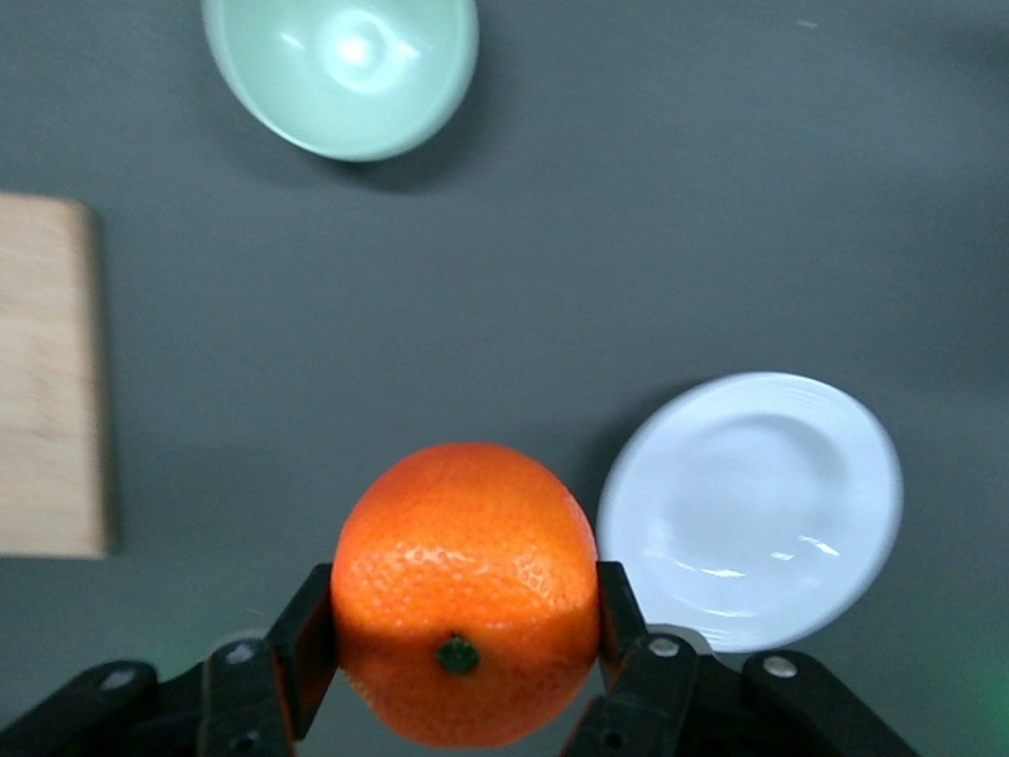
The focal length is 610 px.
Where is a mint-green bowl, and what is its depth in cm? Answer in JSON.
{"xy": [355, 79], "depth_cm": 36.9}
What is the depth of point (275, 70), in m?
0.351
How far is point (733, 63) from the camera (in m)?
0.393
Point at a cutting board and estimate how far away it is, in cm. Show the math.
Pixel: (54, 461)
Edges: (55, 199), (55, 555)
Apparent size = 555 − 199 = 356 px
Real size ≈ 24.0 cm
Distance from the camera = focal length × real size ÷ apparent size = 610 × 24.0 ÷ 356 = 41.1 cm
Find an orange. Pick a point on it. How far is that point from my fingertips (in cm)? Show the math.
Where the fingertips would meet: at (471, 616), depth ≈ 16.4 cm
Orange: at (467, 592), depth ≈ 12.4 cm
Ahead = object depth − fingertip depth = 12.4 − 16.4 = -4.0 cm
Right of the fingertips ≈ 0.2 cm
Down from the fingertips ≈ -2.0 cm
Total distance = √(ahead² + right² + down²) = √((-4.0)² + 0.2² + (-2.0)²) = 4.5 cm
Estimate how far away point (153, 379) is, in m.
0.408
